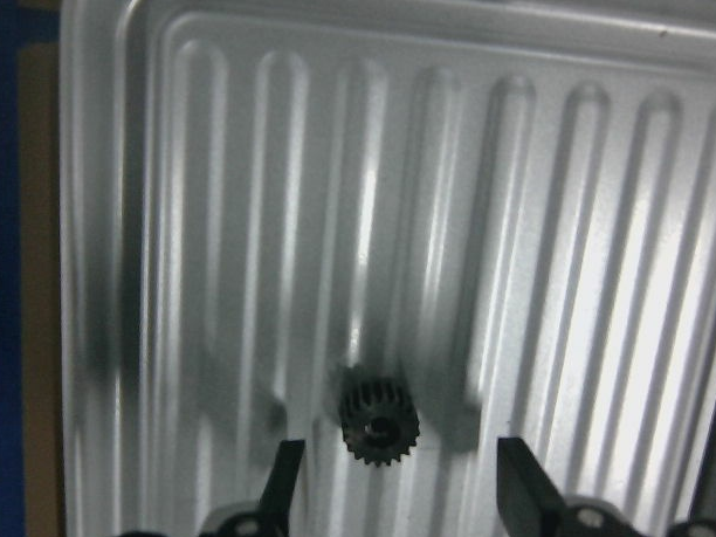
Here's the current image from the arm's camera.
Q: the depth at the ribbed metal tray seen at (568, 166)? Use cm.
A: 14.9
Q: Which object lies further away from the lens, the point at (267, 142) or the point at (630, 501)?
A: point at (630, 501)
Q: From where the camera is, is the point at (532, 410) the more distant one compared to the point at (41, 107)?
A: yes
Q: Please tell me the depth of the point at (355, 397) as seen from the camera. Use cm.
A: 15.5
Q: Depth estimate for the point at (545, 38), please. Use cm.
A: 14.2
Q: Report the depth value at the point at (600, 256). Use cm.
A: 15.4
